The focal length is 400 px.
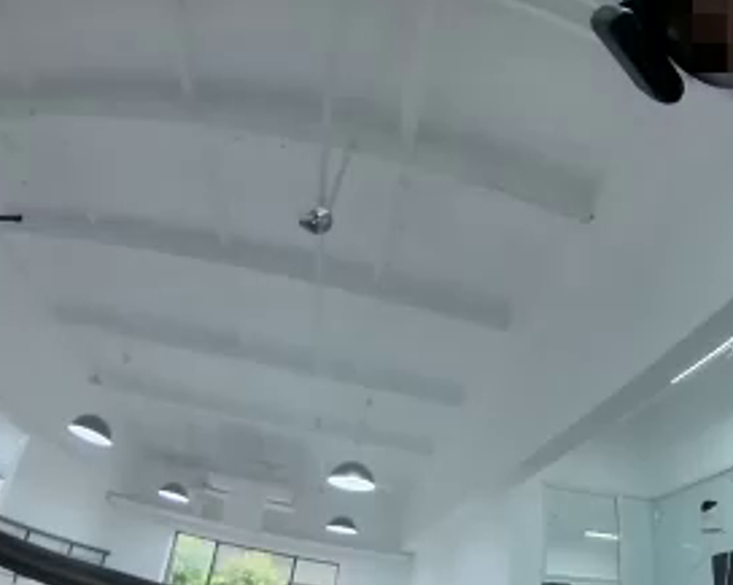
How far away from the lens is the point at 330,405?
6160mm

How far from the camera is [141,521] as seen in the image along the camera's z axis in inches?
288.79

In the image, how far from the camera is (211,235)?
4.405 metres

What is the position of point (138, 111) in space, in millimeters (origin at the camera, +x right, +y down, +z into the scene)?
(-1845, -1519, 3293)

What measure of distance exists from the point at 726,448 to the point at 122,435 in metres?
9.858

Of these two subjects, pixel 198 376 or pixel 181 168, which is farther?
pixel 198 376

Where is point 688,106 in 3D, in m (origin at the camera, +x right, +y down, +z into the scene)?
(2.010, -1.402, 2.237)

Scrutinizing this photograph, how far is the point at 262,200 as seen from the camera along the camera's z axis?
3.962 metres

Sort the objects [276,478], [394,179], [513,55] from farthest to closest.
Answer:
[276,478], [394,179], [513,55]

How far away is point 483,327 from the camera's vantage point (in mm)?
4477

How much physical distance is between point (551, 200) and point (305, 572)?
7672 millimetres

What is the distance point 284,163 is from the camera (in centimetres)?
359.0

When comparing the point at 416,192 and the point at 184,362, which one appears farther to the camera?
the point at 184,362

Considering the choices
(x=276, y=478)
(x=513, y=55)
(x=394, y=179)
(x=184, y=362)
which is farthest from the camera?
(x=276, y=478)

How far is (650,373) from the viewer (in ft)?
6.458

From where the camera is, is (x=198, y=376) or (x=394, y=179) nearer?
(x=394, y=179)

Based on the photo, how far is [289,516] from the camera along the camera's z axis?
23.845 ft

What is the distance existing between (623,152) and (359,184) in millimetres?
2107

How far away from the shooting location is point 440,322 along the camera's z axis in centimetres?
461.6

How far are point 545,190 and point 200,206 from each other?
123.90 inches

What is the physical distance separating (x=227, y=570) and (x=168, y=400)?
12.163 feet

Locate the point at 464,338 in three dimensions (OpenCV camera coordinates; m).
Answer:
(1.142, 0.512, 4.710)

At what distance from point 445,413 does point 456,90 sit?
4.235m
